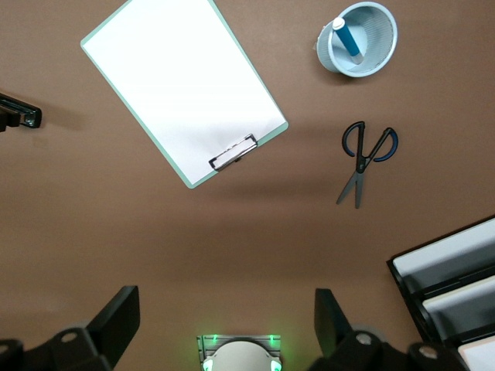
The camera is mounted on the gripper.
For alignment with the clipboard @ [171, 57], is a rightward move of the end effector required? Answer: No
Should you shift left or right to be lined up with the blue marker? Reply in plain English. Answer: Going by the photo, right.
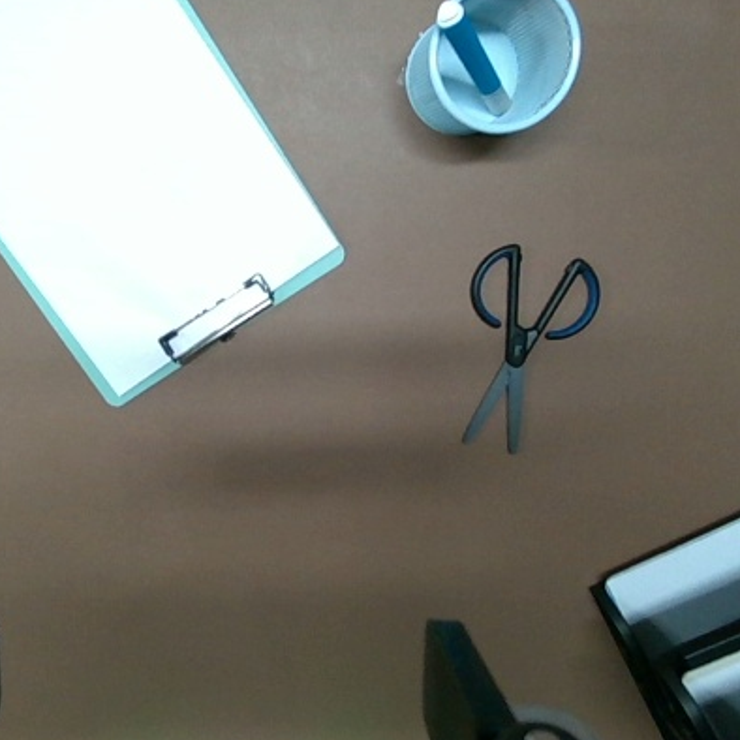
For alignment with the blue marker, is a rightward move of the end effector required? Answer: Yes
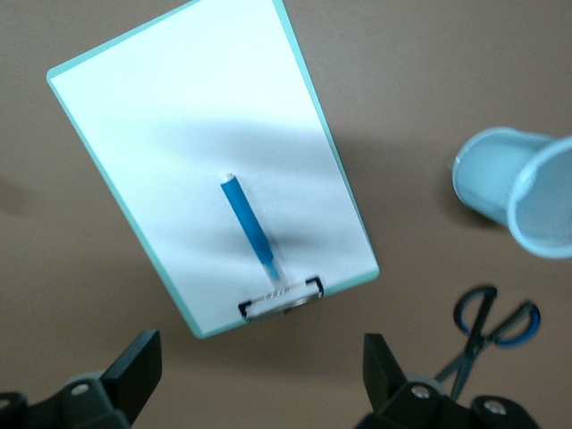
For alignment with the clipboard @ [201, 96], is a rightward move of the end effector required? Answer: No
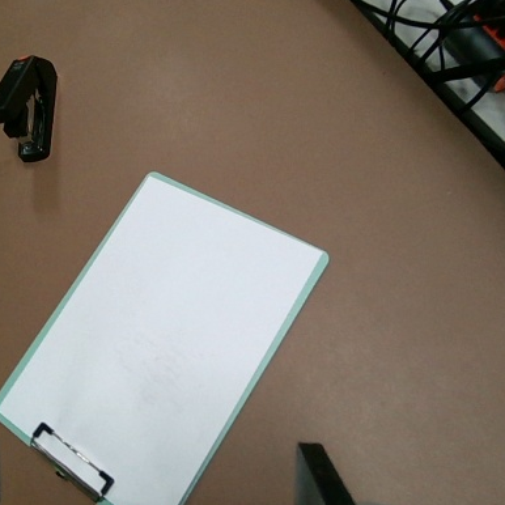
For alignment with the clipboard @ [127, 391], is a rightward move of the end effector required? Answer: No
